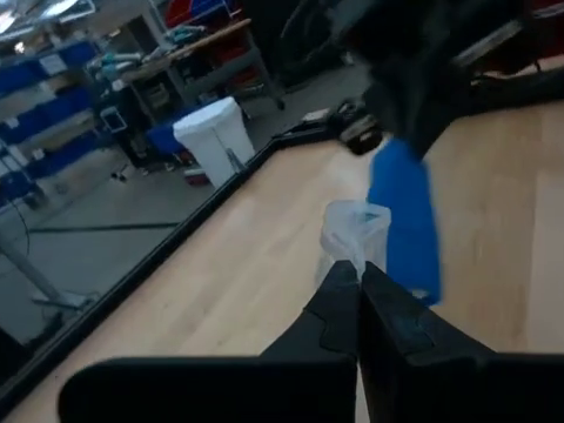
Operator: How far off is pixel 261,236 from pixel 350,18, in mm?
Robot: 304 millimetres
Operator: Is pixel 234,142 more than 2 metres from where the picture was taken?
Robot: Yes
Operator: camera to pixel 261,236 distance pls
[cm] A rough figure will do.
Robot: 52 centimetres
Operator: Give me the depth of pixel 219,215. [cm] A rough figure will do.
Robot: 63 centimetres
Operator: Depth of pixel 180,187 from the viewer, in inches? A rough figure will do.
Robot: 135 inches
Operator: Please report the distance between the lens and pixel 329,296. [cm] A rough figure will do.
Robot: 8 centimetres
